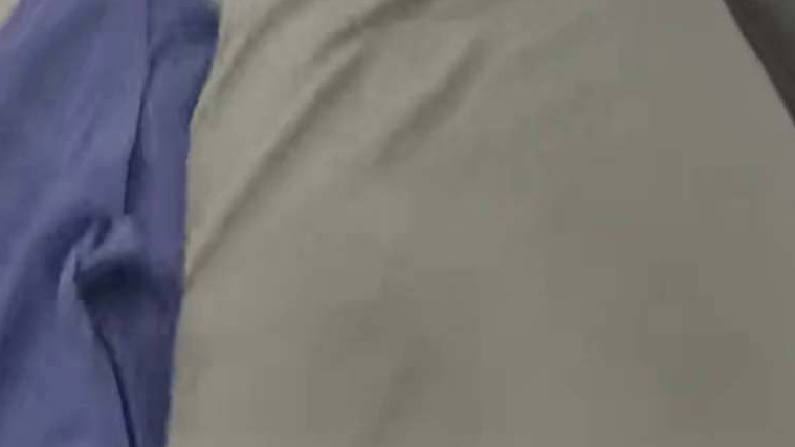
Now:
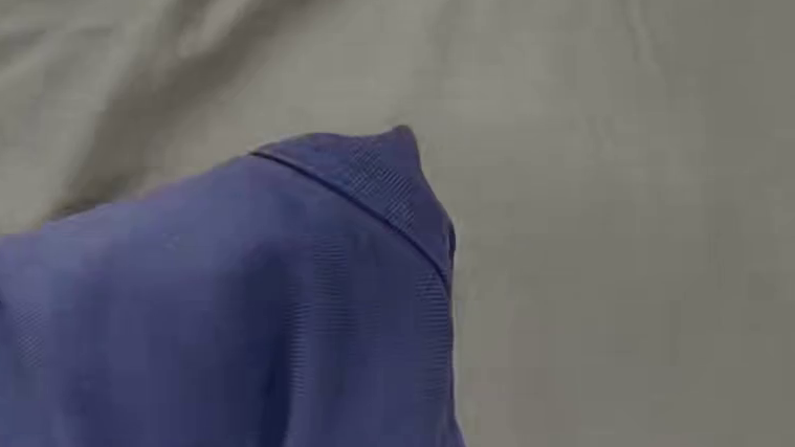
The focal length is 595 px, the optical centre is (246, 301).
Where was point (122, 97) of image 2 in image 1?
[63, 189]
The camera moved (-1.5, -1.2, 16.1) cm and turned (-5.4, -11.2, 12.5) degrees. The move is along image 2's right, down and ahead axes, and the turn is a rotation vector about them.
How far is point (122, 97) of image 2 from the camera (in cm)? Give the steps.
Match in image 1: (63, 189)
Lens distortion: too large to triangulate
Depth ≈ 20.0 cm
